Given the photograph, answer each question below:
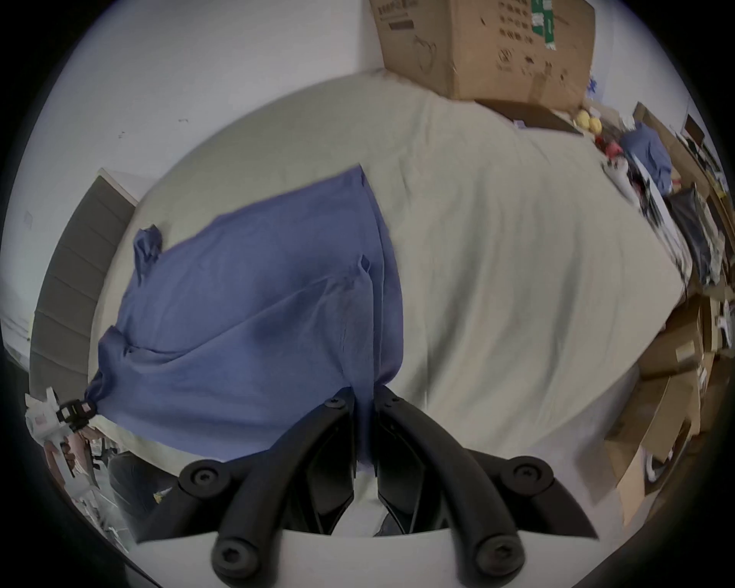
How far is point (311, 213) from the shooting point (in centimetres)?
24.8

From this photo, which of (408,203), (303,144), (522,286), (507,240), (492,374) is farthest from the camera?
(303,144)

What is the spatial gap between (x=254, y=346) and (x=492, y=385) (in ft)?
0.726

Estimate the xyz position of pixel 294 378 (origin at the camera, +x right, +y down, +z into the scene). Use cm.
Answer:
(-6.5, 7.6, 18.0)

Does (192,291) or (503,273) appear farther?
(192,291)

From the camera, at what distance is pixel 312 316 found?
7.66 inches

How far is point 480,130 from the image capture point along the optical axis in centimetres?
28.1

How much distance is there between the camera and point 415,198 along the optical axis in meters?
0.235

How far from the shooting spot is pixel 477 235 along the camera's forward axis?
0.202 m

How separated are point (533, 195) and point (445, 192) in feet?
0.413

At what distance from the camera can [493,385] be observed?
14.8 cm

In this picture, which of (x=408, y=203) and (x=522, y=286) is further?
(x=408, y=203)

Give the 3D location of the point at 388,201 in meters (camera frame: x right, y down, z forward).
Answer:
(0.024, -0.108, 0.239)

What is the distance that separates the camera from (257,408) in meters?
0.176

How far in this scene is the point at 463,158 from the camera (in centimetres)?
25.3

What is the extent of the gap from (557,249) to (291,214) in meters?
0.321

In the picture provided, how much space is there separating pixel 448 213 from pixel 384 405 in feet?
0.683

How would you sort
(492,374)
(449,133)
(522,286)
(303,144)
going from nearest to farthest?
(492,374)
(522,286)
(449,133)
(303,144)

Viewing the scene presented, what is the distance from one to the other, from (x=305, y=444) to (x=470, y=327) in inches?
6.11

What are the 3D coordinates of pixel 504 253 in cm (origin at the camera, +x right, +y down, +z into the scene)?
(13.8, -4.2, 18.9)

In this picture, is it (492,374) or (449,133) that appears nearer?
(492,374)

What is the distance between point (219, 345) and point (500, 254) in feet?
1.027

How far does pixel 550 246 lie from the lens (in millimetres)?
182
